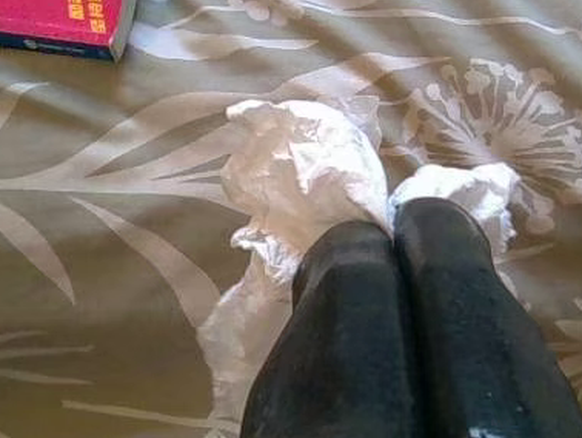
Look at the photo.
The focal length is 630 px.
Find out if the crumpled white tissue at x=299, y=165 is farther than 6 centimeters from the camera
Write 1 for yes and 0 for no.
1
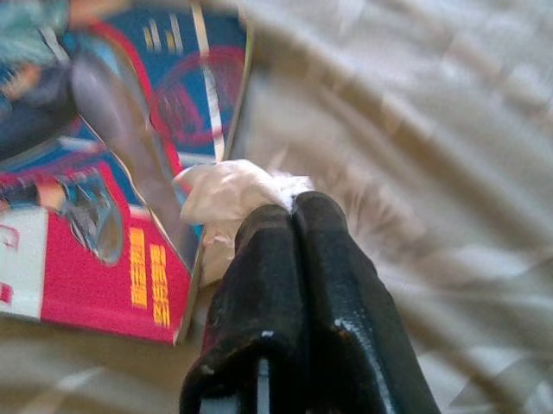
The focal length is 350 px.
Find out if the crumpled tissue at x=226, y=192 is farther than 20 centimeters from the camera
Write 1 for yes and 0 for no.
0
